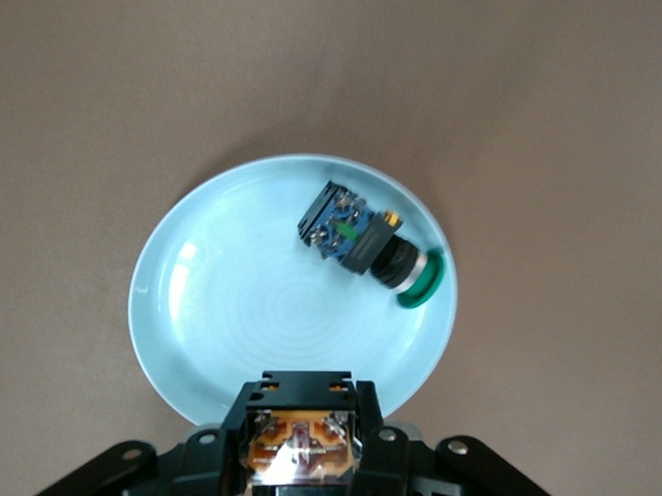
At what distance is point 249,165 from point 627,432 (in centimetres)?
37.5

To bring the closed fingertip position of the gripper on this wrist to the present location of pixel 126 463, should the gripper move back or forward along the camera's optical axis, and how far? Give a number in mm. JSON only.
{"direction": "back", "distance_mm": 60}

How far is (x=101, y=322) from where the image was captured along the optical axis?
230mm

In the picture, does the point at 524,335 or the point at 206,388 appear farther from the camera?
the point at 524,335

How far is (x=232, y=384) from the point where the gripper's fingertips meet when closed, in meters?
0.109

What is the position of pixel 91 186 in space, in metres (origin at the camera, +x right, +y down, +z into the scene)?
(-0.125, -0.034, 0.205)

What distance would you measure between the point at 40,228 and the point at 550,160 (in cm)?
29.0

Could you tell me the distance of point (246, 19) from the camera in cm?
19.1

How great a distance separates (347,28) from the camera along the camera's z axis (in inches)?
7.87

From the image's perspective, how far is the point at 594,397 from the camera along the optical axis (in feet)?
1.034

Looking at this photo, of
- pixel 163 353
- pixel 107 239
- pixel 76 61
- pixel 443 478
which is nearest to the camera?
pixel 443 478

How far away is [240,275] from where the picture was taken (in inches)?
9.12

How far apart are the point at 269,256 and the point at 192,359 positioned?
0.267 feet

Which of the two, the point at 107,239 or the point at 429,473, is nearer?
the point at 429,473

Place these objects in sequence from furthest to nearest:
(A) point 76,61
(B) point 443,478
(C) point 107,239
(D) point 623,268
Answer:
(D) point 623,268 > (C) point 107,239 > (A) point 76,61 > (B) point 443,478

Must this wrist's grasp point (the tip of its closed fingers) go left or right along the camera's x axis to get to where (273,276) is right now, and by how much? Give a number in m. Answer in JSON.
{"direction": "left", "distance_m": 0.025}

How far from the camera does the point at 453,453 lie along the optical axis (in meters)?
0.106

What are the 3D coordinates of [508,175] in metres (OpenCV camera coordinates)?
(0.105, -0.047, 0.240)

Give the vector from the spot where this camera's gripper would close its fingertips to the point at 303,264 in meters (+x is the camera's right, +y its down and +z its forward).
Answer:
(-0.008, -0.055, 0.071)

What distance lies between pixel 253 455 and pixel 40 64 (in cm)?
19.6

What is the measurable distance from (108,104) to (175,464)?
6.65 inches

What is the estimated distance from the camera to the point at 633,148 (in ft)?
0.814

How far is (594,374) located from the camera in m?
0.307

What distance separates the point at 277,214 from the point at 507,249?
14.8 cm

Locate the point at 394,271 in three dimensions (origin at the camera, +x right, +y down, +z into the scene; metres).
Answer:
(0.032, 0.010, 0.214)

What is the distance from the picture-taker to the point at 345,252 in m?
0.206
